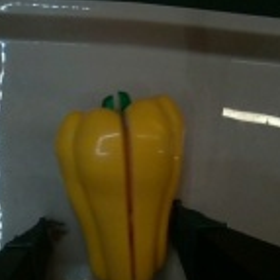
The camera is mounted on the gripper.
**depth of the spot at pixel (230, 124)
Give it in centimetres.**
It's 15.5 cm away.

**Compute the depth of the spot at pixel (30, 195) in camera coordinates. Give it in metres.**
Around 0.144 m.

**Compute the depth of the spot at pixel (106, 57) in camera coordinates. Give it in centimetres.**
Around 15.1 cm.

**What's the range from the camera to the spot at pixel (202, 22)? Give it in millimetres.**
Roughly 147 mm.

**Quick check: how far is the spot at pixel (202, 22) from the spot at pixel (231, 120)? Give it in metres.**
I get 0.038 m.

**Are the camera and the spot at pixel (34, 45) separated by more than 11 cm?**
yes

